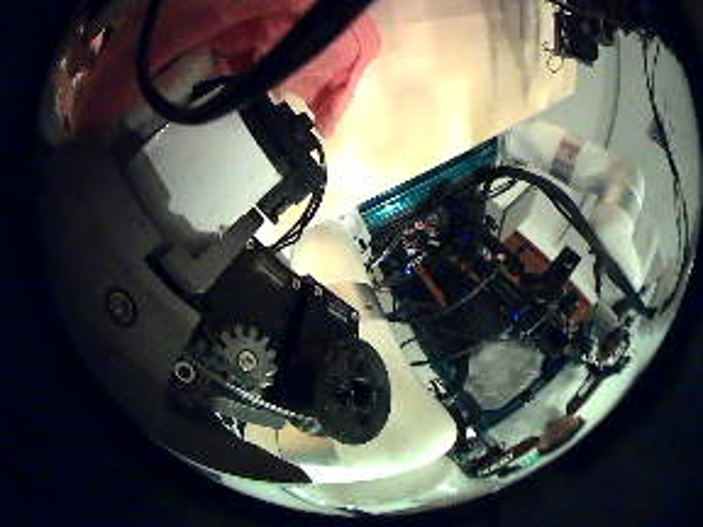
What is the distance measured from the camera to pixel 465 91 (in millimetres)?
121

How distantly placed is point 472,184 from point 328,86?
0.360m

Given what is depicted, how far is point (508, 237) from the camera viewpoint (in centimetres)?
120.9

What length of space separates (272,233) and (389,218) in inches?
7.75

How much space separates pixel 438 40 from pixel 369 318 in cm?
28.3

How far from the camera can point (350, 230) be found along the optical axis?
281 millimetres

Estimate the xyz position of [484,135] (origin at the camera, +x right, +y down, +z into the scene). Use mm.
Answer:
(197, -164, 180)

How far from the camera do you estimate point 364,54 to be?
3.01 inches

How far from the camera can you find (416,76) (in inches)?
4.06

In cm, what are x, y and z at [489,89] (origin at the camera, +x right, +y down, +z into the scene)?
(18.2, -19.9, 12.0)

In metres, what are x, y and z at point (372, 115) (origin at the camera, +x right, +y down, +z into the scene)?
(0.018, -0.132, 0.130)

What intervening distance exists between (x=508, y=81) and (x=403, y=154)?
21.0 centimetres

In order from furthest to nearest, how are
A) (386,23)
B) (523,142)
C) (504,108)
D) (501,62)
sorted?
(523,142)
(504,108)
(501,62)
(386,23)

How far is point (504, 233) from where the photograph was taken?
1044 millimetres

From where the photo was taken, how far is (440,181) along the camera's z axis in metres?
0.284

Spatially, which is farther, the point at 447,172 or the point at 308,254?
the point at 447,172

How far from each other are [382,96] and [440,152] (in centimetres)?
11.2

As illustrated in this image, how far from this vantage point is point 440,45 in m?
0.075

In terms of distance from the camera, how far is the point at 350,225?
27.7 centimetres

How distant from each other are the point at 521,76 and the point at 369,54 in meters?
0.271

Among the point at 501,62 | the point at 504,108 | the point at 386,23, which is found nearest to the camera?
the point at 386,23
